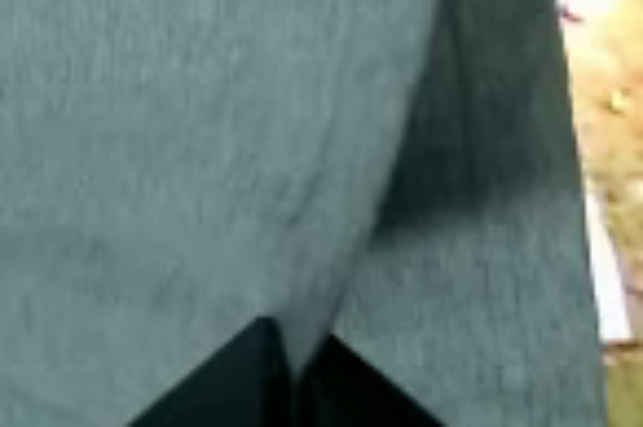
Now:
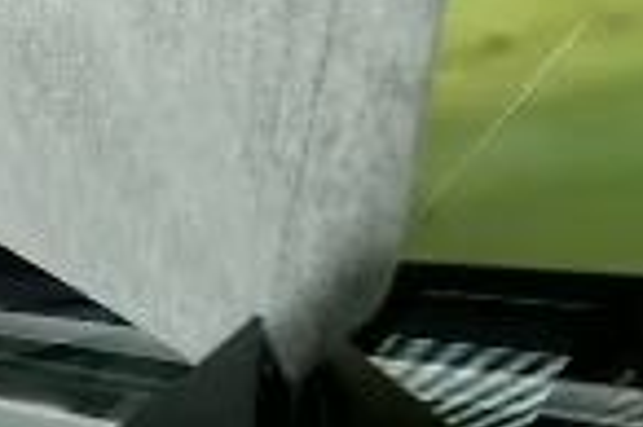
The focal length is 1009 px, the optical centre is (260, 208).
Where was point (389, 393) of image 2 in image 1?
on the gripper
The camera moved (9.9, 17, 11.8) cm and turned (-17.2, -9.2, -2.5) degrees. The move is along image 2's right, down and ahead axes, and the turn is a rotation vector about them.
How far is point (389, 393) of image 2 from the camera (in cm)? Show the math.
Same point in image 1: it moves with the camera, so can't triangulate
Depth ≈ 13.3 cm
